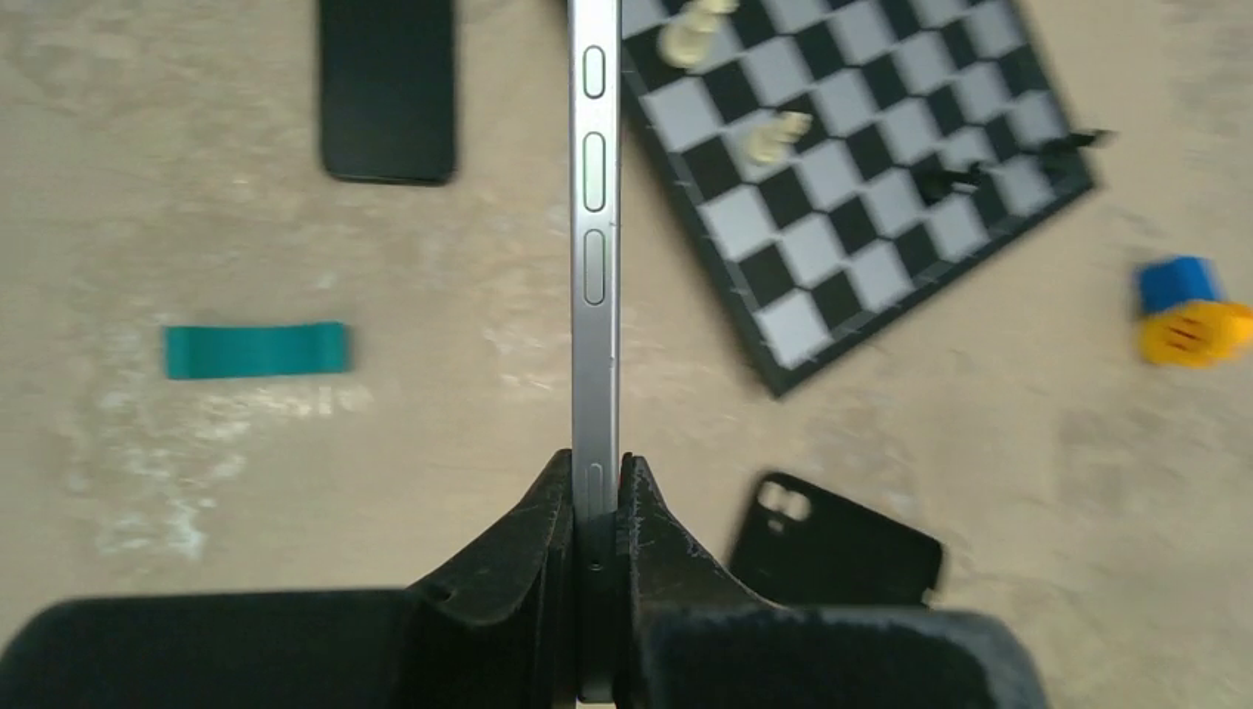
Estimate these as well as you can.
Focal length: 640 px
Edge to edge, the small blue block at <210, 353> spans two centimetres.
When the blue-and-orange toy and the silver phone are compared by camera distance, the farther is the blue-and-orange toy.
